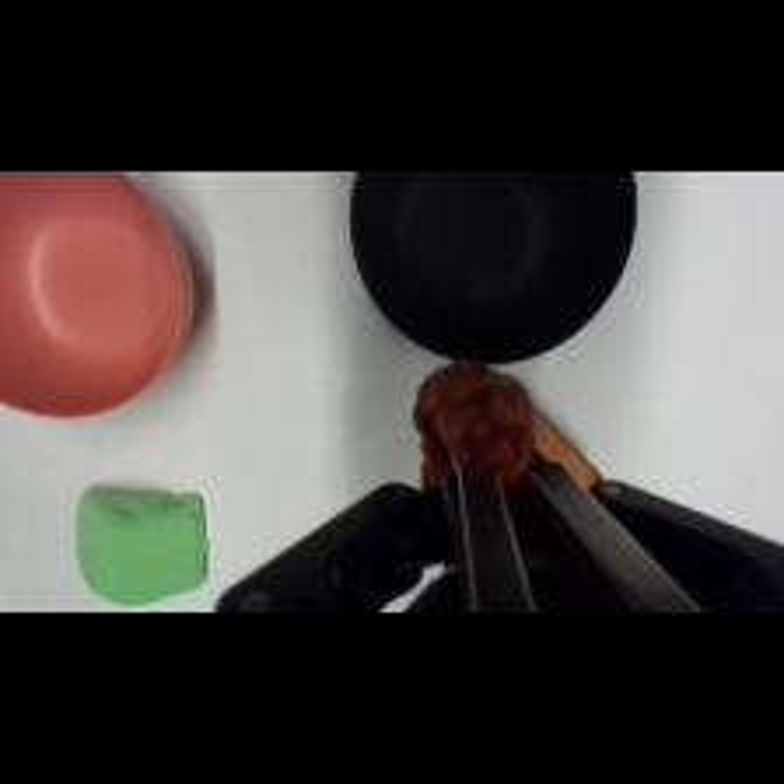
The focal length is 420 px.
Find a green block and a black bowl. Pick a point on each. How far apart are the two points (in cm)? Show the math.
Green block: at (141, 544), depth ≈ 33.2 cm
Black bowl: at (495, 260), depth ≈ 32.6 cm
Gap in the image plane ≈ 35.4 cm
Depth gap = 33.2 − 32.6 = 0.6 cm
Total distance = √(gap in the image plane² + depth gap²) = √(35.4² + 0.6²) = 35.4 cm
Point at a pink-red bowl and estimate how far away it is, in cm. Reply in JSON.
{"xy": [78, 288], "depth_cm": 32.3}
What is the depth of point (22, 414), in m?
0.346
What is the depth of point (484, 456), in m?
0.117
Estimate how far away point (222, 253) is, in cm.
32.3
